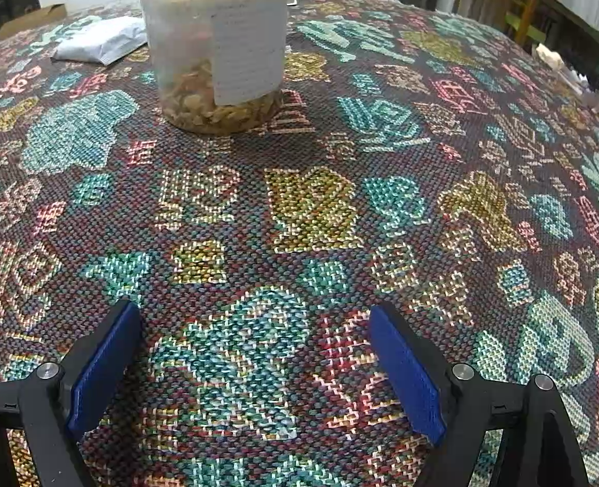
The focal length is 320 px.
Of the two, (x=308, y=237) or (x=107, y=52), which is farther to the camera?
(x=107, y=52)

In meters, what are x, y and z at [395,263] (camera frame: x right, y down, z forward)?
(0.042, 0.009, 0.136)

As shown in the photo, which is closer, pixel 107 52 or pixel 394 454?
pixel 394 454

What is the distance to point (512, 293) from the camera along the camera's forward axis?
13.2 cm

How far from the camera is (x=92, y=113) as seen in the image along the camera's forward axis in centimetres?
17.4

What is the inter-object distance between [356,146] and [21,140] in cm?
23.4

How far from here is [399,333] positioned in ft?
0.314

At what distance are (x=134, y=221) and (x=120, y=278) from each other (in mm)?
30

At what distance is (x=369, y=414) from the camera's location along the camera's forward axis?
0.100m

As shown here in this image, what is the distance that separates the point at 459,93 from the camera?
0.242 m

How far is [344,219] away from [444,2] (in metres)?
2.561

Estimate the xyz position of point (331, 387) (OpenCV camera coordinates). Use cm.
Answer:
(1.3, 5.1, 10.5)

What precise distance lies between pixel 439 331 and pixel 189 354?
0.097 meters

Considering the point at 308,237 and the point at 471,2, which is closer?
the point at 308,237

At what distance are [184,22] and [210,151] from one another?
0.072 meters

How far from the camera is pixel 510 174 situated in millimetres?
185

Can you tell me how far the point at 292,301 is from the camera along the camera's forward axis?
121mm

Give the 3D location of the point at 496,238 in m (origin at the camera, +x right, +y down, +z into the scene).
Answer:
(0.108, 0.000, 0.149)

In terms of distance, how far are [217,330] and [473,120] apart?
0.783ft

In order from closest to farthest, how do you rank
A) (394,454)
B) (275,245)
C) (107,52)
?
(394,454) < (275,245) < (107,52)

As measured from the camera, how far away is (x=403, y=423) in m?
0.098

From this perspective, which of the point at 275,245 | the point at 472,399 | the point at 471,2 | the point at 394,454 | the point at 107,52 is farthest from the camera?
the point at 471,2

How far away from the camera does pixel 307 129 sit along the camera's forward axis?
0.593 ft
